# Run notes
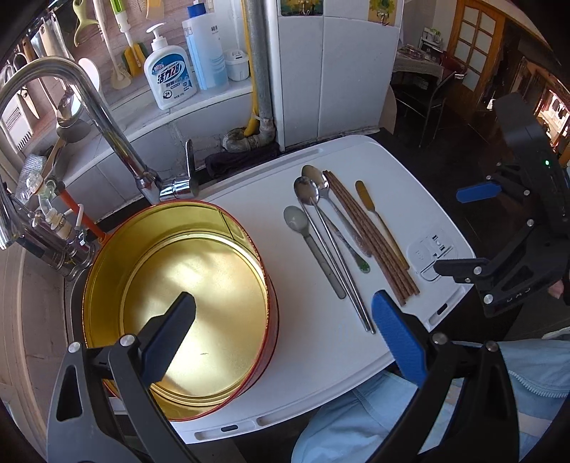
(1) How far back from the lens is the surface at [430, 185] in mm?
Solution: It's about 423 mm away.
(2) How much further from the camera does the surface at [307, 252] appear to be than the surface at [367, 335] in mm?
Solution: By about 64 mm.
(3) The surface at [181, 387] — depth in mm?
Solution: I'd say 217 mm.
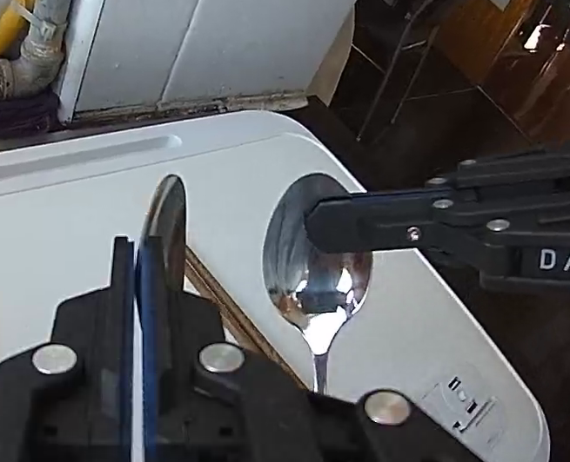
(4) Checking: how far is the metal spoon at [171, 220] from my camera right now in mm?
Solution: 130 mm from the camera.
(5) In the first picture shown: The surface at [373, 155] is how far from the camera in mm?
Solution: Maybe 396 mm.
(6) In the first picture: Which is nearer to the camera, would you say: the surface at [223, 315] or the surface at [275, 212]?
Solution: The surface at [223, 315], I think.
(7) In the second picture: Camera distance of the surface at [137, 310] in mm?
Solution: Approximately 102 mm.
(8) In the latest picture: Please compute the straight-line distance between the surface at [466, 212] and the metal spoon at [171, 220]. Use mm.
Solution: About 91 mm apart.
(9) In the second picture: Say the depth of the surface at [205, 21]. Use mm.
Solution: Looks like 420 mm.
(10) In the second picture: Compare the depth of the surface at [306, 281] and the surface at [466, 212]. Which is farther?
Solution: The more distant is the surface at [306, 281].
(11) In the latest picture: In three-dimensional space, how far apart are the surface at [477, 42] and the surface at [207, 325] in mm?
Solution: ~3531 mm
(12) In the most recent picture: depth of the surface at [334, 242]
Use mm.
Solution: It's 191 mm away.
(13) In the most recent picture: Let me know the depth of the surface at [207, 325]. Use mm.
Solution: Close to 101 mm.
